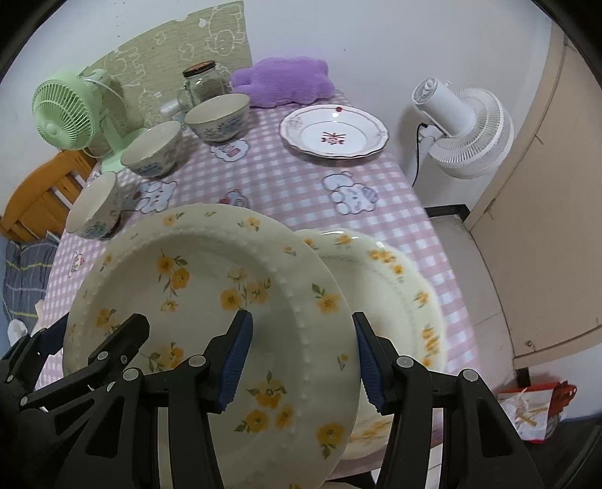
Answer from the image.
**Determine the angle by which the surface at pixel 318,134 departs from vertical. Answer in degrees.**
86

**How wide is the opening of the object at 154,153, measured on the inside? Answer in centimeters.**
11.4

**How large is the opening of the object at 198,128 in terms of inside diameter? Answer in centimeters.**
11.5

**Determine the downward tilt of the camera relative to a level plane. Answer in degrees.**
59

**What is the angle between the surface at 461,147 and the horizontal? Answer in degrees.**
63

